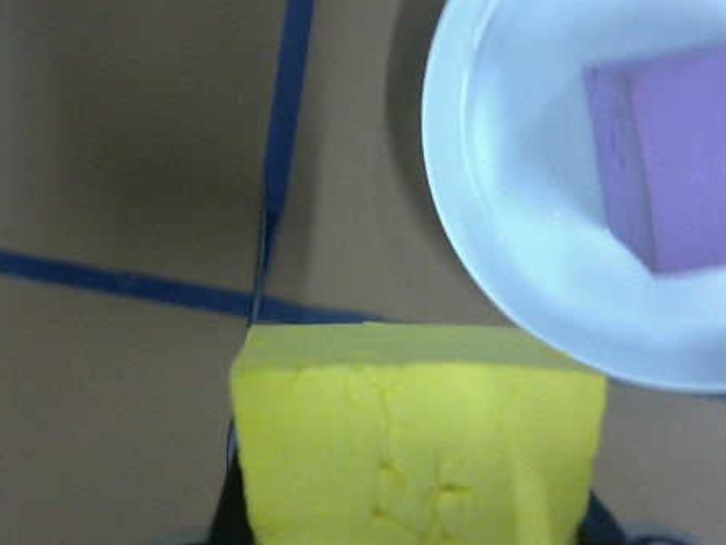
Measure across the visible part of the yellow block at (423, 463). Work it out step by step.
True size: about 5.7 cm
Edges: (238, 463), (593, 463)
Size in pixels = 593 - 238 = 355 px
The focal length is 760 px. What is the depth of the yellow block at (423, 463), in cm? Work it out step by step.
Depth = focal length * true size / size in pixels = 760 * 5.7 / 355 = 12.2 cm
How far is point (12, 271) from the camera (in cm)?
29.6
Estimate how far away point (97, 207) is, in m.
0.287
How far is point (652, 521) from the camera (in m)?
0.281
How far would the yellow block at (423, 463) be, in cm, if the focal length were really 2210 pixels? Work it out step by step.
Depth = focal length * true size / size in pixels = 2210 * 5.7 / 355 = 35.5 cm
